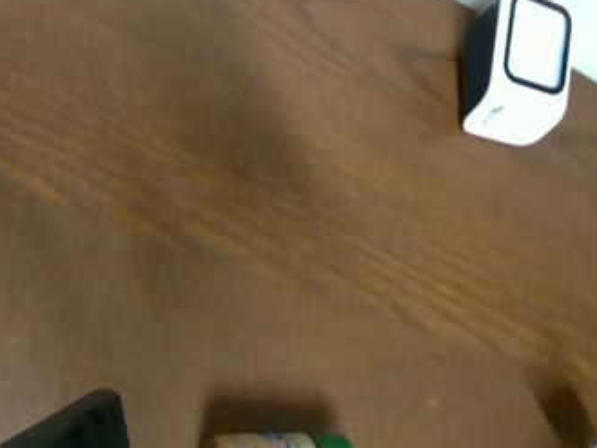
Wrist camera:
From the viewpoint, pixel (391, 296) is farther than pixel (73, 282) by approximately 8 cm.
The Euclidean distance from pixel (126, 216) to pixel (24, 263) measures 7 cm.
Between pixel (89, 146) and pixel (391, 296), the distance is 24 cm.
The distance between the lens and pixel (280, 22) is 50 cm.
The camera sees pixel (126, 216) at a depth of 41 cm.
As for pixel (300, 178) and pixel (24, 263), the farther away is pixel (300, 178).
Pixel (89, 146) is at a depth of 41 cm.
